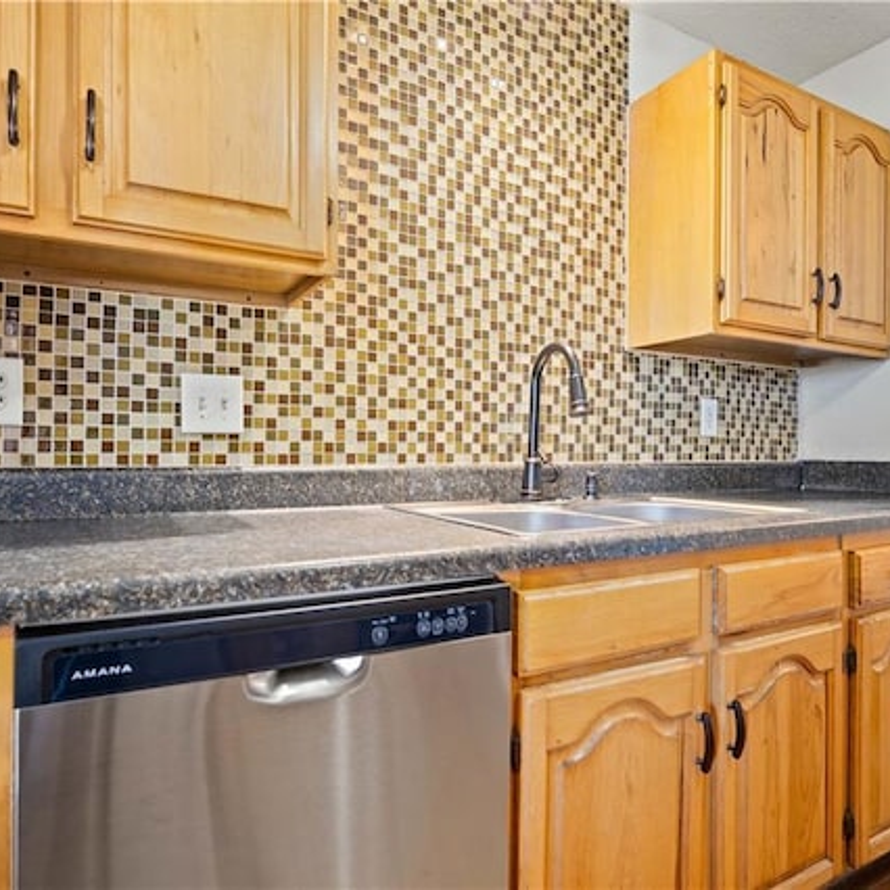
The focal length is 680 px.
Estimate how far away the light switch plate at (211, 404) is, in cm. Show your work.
Edges: (179, 404), (244, 404)
Real span ≈ 13.8 cm
Apparent span = 244 − 179 = 65 px
Distance = focal length × real span ÷ apparent span = 680 × 13.8 ÷ 65 = 144.4 cm
